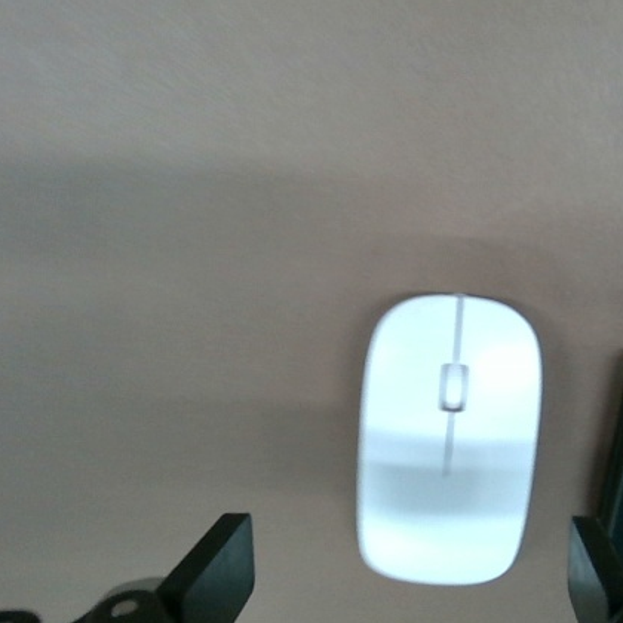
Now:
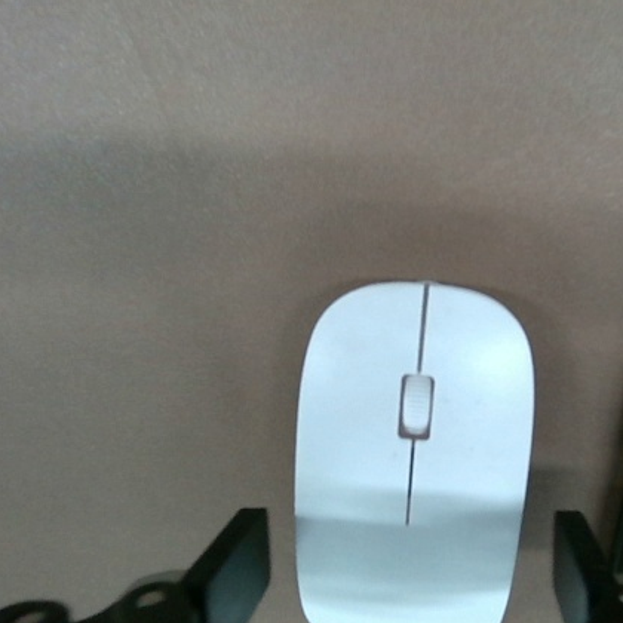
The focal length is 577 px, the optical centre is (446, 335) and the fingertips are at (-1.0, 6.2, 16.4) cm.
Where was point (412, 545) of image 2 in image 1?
[447, 492]
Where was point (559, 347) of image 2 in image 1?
[559, 343]
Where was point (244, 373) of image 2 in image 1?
[314, 364]
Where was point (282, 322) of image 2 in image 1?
[345, 325]
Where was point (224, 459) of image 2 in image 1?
[297, 432]
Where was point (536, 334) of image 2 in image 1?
[542, 333]
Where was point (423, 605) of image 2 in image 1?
[455, 540]
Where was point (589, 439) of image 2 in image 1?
[581, 413]
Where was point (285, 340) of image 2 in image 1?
[347, 339]
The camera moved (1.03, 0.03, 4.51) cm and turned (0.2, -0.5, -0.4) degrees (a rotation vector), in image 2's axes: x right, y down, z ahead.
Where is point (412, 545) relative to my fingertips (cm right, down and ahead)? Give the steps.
Same point in image 1: (447, 492)
Lens distortion: small
With the camera's turn undone = (447, 492) rotated by (-0.2, 0.5, 0.4) degrees = (451, 494)
Parallax in y = 494 - 545 = -51 px
Pixels from centre = 494 - 335 = 159 px
Depth = (focal length × move down - pixels from centre × move ahead) / parallax = (577 × 0.03 - 159 × 4.51) / (-51) = (17.31 - 717.09) / (-51) = -699.78 / (-51) = 13.7 cm
Right of the camera = (x - centre x) × depth / focal length = (412 - 446) × 13.7 / 577 = -0.8 cm
Down from the camera = (y - centre y) × depth / focal length = (545 - 335) × 13.7 / 577 = 5.0 cm
From the fingertips = (right, down, depth) - fingertips = (-0.8, 5.0, 13.7) - (-1.0, 6.2, 16.4) = (0.2, -1.2, -2.7) cm
Between the fingers? maybe
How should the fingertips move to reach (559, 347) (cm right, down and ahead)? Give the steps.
Same point in image 1: (559, 343)
Lens distortion: small
With the camera's turn undone = (559, 343) rotated by (-0.2, 0.5, 0.4) degrees = (564, 346)
Parallax in x = 564 - 559 = 5 px, too small to triangulate
Depth by eye ≈ 14.7 cm
Right of the camera = (x - centre x) × depth / focal length = (559 - 446) × 14.7 / 577 = 2.9 cm
Down from the camera = (y - centre y) × depth / focal length = (347 - 335) × 14.7 / 577 = 0.3 cm
From the fingertips = (right, down, depth) - fingertips = (2.9, 0.3, 14.7) - (-1.0, 6.2, 16.4) = (3.9, -5.9, -1.7) cm
Between the fingers? no
